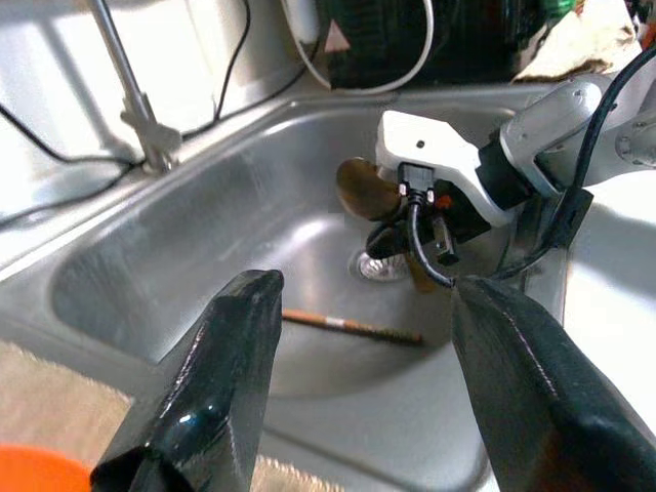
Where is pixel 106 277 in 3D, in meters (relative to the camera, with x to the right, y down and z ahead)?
(-0.209, 0.028, 0.383)

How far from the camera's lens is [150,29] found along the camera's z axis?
1.653 ft

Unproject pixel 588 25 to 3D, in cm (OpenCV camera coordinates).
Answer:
(40.0, -34.5, 63.2)

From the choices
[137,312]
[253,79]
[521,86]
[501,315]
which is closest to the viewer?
[501,315]

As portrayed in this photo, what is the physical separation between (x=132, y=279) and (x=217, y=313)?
377mm

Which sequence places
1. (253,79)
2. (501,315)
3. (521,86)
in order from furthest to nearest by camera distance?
(253,79)
(521,86)
(501,315)

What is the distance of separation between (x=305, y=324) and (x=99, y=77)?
36.3 centimetres

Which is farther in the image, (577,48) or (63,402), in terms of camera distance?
(577,48)

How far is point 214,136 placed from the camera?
23.10 inches

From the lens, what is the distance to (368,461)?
0.548ft

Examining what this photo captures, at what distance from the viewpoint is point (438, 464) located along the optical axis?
0.161 metres

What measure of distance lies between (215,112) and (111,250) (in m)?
0.306

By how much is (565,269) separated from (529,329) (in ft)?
0.652

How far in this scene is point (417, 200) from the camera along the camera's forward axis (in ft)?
0.906

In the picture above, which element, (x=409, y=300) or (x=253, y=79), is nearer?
(x=409, y=300)

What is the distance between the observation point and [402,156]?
272mm

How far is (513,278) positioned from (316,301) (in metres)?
0.302

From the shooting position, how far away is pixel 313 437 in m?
0.180

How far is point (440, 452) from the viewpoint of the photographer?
16.4 cm

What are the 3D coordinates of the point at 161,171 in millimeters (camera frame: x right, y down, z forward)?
(-192, -86, 468)

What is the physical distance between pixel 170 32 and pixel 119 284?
342 mm

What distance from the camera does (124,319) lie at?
15.53 inches

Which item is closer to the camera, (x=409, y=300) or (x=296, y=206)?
(x=409, y=300)
